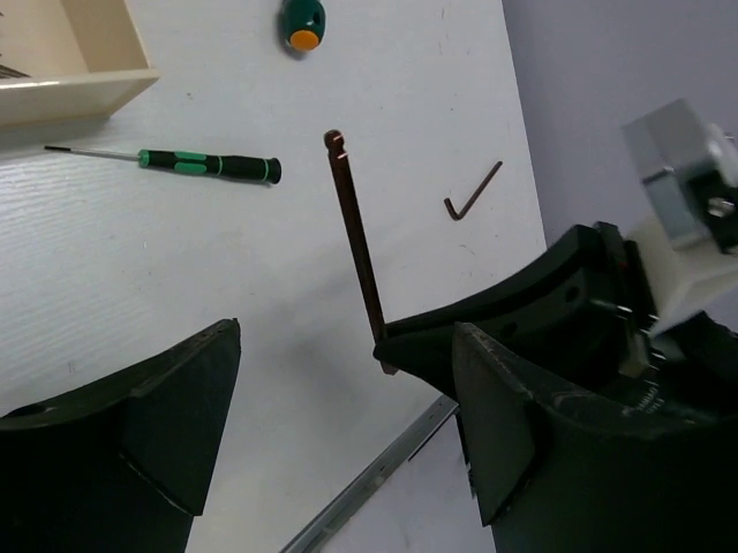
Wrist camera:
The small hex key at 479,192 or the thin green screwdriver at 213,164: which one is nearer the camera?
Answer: the thin green screwdriver
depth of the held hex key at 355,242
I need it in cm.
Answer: 20.7 cm
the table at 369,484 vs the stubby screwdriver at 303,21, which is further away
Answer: the table
